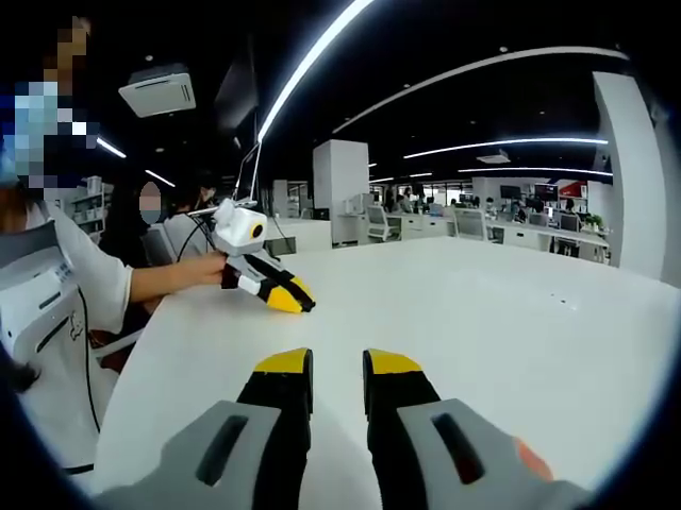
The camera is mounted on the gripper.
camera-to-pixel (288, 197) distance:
225.4 inches.
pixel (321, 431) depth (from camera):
4.7 inches.
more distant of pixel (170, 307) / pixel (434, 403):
Pixel (170, 307).
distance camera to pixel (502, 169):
166.0 inches.
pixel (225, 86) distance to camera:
31.0 inches.
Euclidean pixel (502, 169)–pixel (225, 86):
232.0 inches.
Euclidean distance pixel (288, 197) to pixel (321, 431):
236.0 inches.
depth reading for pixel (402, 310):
12.2 inches.
